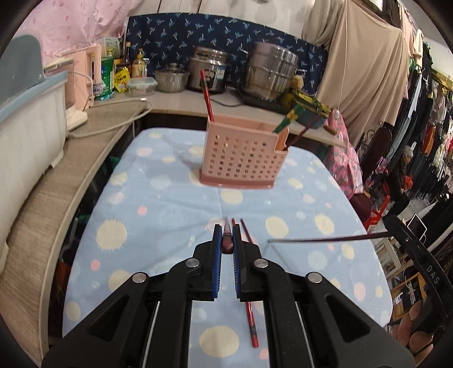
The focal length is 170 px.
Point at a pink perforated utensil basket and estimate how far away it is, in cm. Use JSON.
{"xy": [241, 156], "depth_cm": 34.8}
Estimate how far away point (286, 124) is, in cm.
31.2
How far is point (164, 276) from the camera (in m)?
0.067
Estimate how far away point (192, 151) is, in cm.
47.6
